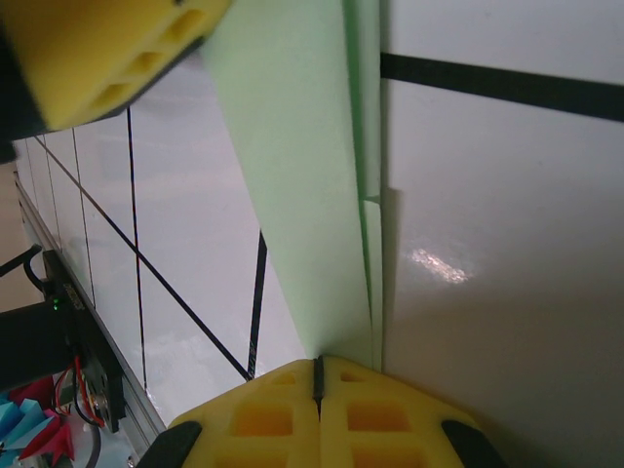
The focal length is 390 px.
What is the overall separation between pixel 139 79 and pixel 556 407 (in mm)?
100

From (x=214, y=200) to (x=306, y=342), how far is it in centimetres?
5.4

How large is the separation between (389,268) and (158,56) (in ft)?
0.213

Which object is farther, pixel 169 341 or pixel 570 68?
pixel 169 341

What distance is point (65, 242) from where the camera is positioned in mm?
336

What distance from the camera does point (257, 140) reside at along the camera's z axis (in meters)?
0.094

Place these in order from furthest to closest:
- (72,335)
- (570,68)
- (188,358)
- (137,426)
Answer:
(72,335) > (137,426) > (188,358) > (570,68)

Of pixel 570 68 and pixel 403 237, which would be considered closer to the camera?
pixel 570 68

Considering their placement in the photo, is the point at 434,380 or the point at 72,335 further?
the point at 72,335

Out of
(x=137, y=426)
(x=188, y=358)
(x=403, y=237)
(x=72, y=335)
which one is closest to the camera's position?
(x=403, y=237)

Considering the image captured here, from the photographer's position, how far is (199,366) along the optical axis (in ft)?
0.527

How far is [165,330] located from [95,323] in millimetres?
157

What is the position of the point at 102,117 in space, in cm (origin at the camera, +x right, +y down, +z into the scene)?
(-5.1, -2.9, 9.3)

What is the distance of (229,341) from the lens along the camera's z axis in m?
0.134

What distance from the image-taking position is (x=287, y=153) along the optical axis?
8.7 cm

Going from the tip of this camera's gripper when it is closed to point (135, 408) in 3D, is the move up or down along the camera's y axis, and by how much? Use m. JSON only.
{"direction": "down", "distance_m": 0.083}

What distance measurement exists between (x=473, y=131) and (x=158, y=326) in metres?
0.176

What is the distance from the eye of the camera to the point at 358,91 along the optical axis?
2.77 inches

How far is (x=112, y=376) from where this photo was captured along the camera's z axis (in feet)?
0.879

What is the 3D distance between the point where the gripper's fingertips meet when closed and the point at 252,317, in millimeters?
35

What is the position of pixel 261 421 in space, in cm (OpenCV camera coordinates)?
(-0.9, 3.4, 7.2)

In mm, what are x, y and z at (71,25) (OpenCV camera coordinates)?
(-44, -39, 70)

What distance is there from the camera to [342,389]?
0.241 feet

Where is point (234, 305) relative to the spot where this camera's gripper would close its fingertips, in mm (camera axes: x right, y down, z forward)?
(-27, -12, 33)

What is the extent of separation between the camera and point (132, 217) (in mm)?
187

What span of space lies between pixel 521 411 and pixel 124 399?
29.4 centimetres

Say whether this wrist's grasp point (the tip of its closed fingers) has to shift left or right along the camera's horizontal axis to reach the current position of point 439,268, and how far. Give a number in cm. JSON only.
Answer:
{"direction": "right", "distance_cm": 2.1}
